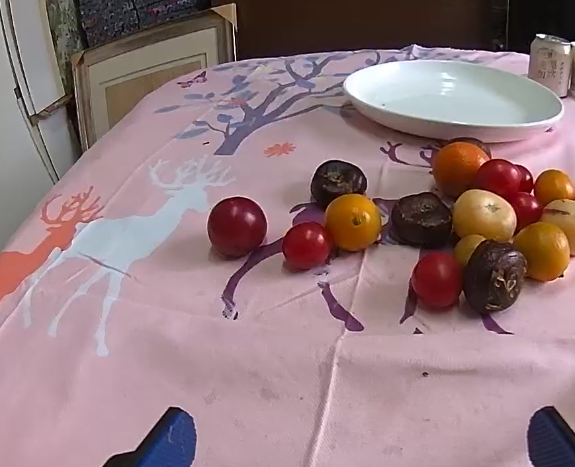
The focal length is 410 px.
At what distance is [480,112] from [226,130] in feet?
0.97

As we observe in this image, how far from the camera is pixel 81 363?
22.0 cm

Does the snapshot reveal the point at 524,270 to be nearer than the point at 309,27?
Yes

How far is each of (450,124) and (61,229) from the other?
0.37 metres

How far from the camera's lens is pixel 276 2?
1.18 m

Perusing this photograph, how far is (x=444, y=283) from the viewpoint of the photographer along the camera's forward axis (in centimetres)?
20.4

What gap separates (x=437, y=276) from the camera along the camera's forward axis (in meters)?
0.21

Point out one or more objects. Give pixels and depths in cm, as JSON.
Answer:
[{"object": "white plate", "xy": [453, 98], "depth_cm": 46.0}, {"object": "pink deer-print tablecloth", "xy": [301, 393], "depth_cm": 18.5}]

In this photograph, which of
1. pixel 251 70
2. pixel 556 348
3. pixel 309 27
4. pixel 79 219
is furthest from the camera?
pixel 309 27

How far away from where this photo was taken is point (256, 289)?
0.829 ft

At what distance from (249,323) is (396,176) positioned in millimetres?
177

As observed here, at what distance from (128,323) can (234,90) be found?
17.81 inches

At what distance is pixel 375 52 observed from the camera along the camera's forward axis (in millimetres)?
654

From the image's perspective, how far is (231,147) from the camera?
427 mm

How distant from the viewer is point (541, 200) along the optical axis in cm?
25.6

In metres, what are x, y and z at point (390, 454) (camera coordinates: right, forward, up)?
(0.042, 0.152, -0.095)

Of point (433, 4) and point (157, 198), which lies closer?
point (157, 198)

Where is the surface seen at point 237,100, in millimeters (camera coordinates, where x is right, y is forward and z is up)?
(-75, 560, 190)
